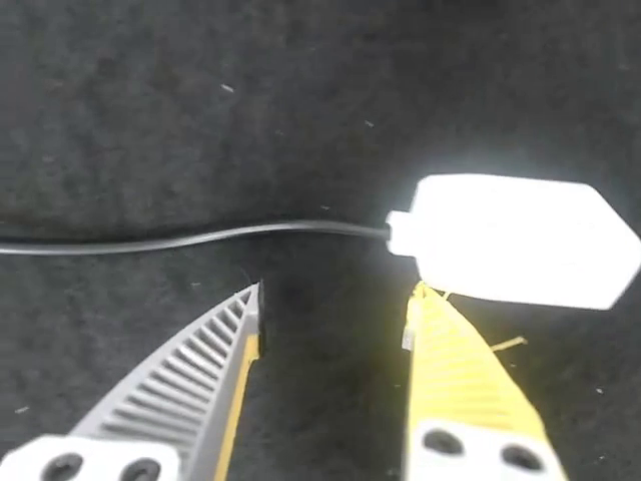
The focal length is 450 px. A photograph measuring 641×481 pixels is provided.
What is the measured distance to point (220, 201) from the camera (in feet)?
0.425

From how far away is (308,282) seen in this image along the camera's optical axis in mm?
137

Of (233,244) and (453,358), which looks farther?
(233,244)

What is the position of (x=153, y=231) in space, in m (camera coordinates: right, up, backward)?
(-0.044, 0.001, -0.129)

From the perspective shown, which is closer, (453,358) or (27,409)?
(453,358)

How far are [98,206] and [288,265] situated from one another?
0.055 metres

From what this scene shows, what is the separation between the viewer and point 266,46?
0.125 meters

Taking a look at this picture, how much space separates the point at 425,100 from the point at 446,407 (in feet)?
0.283

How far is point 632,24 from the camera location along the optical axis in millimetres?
138

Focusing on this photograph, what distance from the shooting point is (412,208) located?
0.135 meters

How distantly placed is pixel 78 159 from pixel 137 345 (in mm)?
55

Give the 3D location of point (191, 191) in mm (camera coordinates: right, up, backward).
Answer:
(-33, 12, -128)

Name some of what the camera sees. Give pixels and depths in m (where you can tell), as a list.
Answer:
- table (151, 100): 0.123 m
- white outlet socket (511, 242)

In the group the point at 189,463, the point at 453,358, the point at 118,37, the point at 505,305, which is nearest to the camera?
the point at 189,463

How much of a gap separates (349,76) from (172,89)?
49 millimetres

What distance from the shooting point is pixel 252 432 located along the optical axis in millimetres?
142

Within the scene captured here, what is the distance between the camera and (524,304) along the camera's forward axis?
0.480 feet

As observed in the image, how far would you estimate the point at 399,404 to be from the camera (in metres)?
0.146
